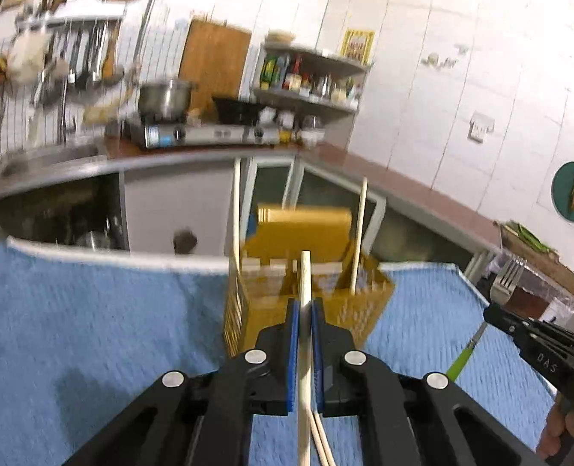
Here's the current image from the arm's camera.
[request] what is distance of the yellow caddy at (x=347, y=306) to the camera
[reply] Looks like 228 millimetres.
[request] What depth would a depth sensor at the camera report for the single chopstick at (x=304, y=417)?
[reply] About 96 millimetres from the camera.
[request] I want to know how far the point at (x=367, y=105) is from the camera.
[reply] The point at (x=367, y=105) sits about 1606 millimetres away.
